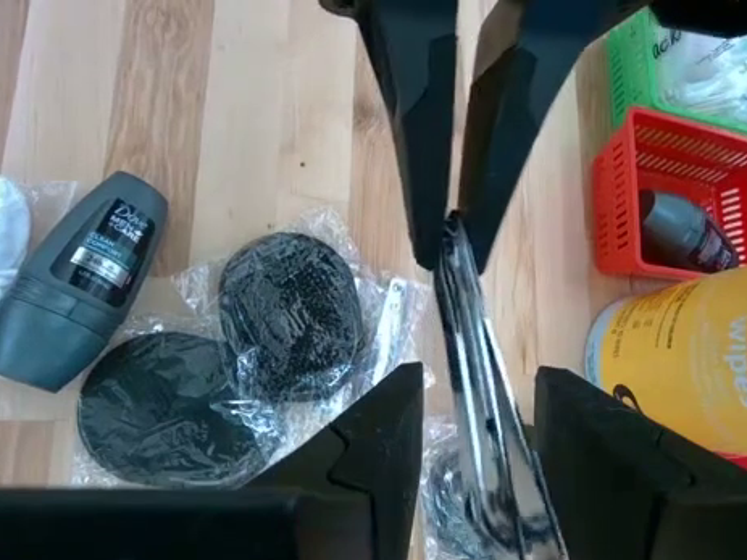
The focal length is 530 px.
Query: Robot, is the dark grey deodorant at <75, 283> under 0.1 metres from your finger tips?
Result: nope
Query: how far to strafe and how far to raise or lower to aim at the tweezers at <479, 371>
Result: left by 0.000 metres / up by 0.002 metres
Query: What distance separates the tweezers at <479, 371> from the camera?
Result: 0.109 metres
